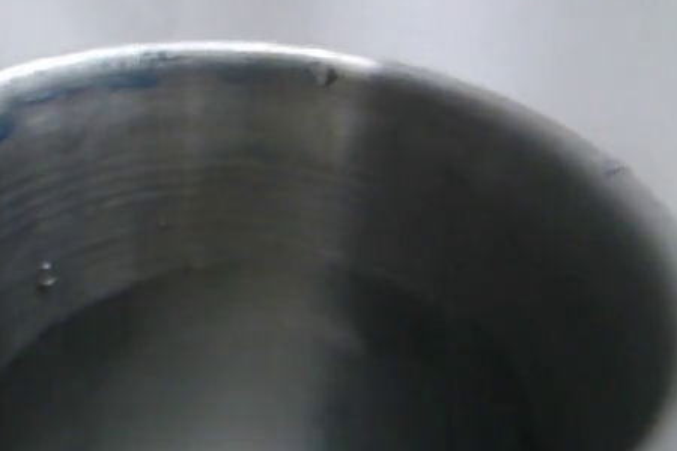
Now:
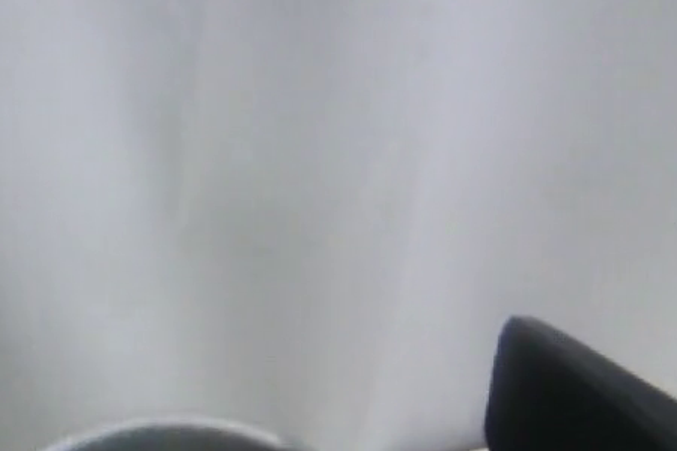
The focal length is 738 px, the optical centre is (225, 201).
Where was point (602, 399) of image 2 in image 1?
on the gripper
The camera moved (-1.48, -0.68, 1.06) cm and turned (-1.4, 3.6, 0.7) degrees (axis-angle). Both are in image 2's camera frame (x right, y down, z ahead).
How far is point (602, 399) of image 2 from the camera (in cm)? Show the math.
Match in image 1: it moves with the camera, so can't triangulate
Estimated depth ≈ 9.0 cm
